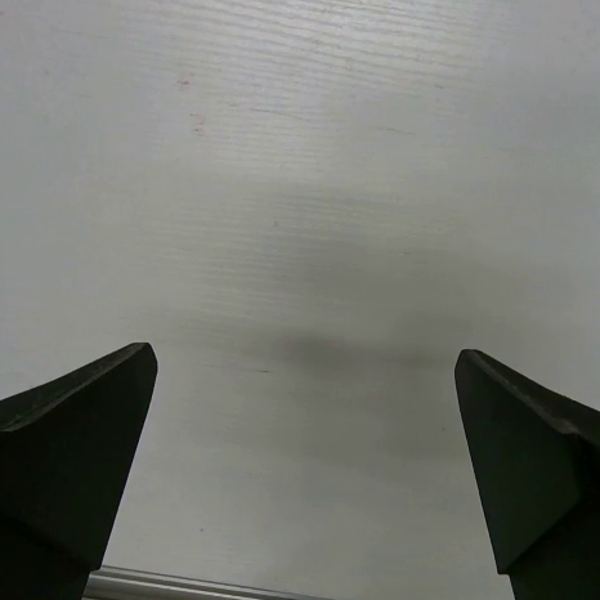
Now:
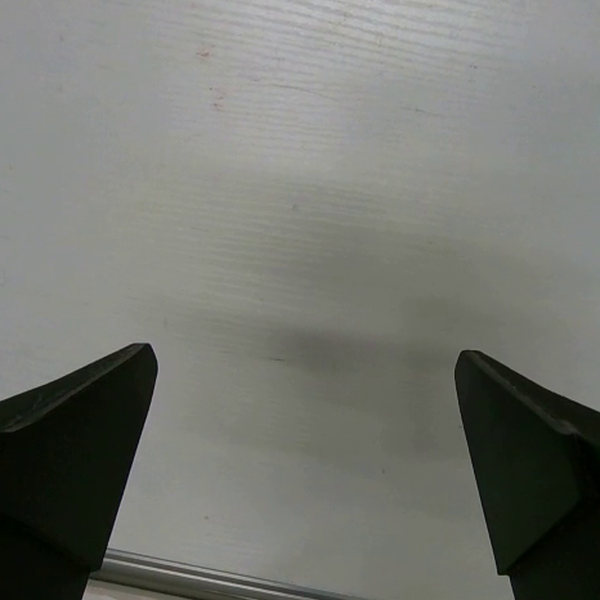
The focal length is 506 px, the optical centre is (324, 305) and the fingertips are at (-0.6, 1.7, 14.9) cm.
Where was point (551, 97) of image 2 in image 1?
[514, 113]
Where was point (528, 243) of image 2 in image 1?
[504, 250]
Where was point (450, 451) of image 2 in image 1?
[445, 452]
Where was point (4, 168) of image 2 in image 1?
out of view
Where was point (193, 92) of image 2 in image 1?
[174, 118]
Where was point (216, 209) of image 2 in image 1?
[203, 228]
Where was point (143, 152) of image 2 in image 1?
[128, 176]
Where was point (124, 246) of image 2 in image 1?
[114, 265]
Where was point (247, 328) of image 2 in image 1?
[241, 339]
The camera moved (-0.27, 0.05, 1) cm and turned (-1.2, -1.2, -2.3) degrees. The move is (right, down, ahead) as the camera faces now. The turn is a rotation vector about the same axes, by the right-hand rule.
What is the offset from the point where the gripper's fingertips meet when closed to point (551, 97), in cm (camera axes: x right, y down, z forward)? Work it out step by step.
Match in image 1: (514, 113)
Lens distortion: small, but there's too little parallax to triangulate reliably
Depth by eye ~ 21.2 cm
Right of the camera = (x - centre x) * depth / focal length = (551 - 324) * 21.2 / 506 = 9.5 cm
Down from the camera = (y - centre y) * depth / focal length = (97 - 305) * 21.2 / 506 = -8.7 cm
From the fingertips = (right, down, depth) - fingertips = (9.5, -8.7, 21.2) - (-0.6, 1.7, 14.9) = (10.1, -10.4, 6.3) cm
Between the fingers? no
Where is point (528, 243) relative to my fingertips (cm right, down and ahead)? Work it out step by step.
Match in image 1: (504, 250)
Lens distortion: small, but there's too little parallax to triangulate reliably
Depth by eye ~ 23.3 cm
Right of the camera = (x - centre x) * depth / focal length = (528 - 324) * 23.3 / 506 = 9.4 cm
Down from the camera = (y - centre y) * depth / focal length = (243 - 305) * 23.3 / 506 = -2.9 cm
From the fingertips = (right, down, depth) - fingertips = (9.4, -2.9, 23.3) - (-0.6, 1.7, 14.9) = (10.0, -4.6, 8.4) cm
Between the fingers? no
